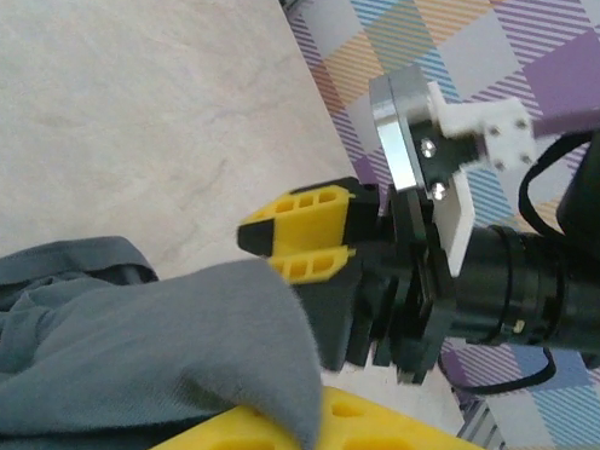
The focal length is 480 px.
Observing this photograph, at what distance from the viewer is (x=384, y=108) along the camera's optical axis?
6.75 inches

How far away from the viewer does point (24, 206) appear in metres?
0.370

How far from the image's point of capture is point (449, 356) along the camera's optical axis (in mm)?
768

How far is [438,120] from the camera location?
169mm

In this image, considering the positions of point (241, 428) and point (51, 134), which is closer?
point (241, 428)

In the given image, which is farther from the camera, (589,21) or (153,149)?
(589,21)

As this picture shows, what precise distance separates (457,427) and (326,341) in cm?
56.5

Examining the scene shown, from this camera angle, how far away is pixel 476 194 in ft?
2.259

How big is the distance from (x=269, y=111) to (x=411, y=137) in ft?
1.552

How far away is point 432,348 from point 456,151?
80mm

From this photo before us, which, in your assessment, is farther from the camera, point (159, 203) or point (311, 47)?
point (311, 47)

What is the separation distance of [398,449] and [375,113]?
0.128 metres

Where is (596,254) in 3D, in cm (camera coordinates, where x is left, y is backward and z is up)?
(-12.5, -19.7, -1.2)

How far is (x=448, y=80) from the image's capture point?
0.677 m

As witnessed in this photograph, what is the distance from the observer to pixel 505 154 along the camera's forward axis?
16.5 cm

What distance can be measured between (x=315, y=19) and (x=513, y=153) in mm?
695

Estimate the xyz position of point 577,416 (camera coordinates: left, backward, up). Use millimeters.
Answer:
(-400, -669, -276)

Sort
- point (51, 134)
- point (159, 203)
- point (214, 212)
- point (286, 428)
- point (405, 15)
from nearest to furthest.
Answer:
point (286, 428) < point (51, 134) < point (159, 203) < point (214, 212) < point (405, 15)

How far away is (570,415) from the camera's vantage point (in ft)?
2.212

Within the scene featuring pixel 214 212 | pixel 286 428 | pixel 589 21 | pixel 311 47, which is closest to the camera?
pixel 286 428

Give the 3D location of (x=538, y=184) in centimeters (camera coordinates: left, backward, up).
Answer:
(-32.2, -63.4, 5.4)

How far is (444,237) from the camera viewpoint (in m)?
0.200

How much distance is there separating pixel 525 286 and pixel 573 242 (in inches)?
1.09
